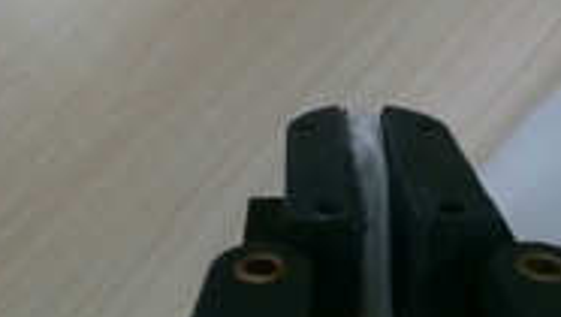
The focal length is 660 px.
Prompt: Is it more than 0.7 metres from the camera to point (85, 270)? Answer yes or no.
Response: No.

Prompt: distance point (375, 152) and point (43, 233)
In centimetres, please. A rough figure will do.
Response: My estimate is 22 centimetres.

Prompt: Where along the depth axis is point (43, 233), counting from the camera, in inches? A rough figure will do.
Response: Estimated at 11 inches.

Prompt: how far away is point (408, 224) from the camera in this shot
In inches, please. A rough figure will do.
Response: I'd estimate 3 inches.

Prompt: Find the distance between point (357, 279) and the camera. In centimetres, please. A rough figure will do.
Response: Somewhere near 8 centimetres.

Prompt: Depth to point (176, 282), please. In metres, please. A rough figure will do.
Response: Roughly 0.26 metres from the viewpoint.

